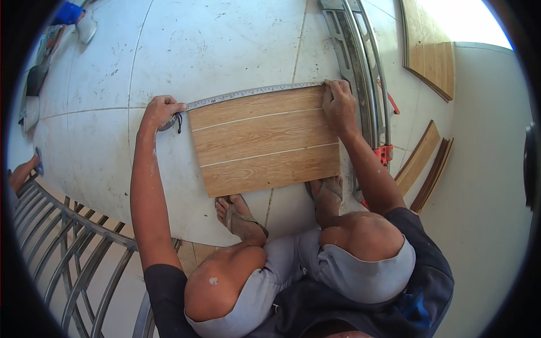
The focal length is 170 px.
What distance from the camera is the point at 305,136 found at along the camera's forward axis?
0.466 m

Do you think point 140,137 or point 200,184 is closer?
point 140,137

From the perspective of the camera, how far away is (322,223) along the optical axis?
52.7 cm

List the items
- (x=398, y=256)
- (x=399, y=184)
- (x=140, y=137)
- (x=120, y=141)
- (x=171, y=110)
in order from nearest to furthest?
(x=398, y=256)
(x=140, y=137)
(x=171, y=110)
(x=120, y=141)
(x=399, y=184)

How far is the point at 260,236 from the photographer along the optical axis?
52.8 centimetres

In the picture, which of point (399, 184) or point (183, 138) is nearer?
point (183, 138)

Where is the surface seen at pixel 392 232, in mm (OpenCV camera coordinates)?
(149, 82, 170)

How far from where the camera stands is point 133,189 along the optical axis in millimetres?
265

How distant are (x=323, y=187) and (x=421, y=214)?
0.681 metres

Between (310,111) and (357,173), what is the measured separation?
20.7 cm

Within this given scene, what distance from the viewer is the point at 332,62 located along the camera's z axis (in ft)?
1.336

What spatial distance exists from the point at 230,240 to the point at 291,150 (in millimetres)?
422

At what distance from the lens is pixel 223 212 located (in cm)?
51.8

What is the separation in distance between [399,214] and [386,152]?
0.232 metres

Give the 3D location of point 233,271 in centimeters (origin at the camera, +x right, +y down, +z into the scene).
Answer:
(-5.8, 15.0, 21.4)

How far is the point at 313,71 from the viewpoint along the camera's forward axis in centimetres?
42.0

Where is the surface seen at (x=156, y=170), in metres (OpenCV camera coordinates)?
(-0.253, 0.006, 0.314)

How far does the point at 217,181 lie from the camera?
478 millimetres

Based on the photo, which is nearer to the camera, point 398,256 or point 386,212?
point 398,256

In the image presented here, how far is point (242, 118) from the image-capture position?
1.435ft

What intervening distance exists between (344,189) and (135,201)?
2.025 ft

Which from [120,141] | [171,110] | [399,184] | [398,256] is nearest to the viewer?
[398,256]

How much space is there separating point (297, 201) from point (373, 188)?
26.4 cm
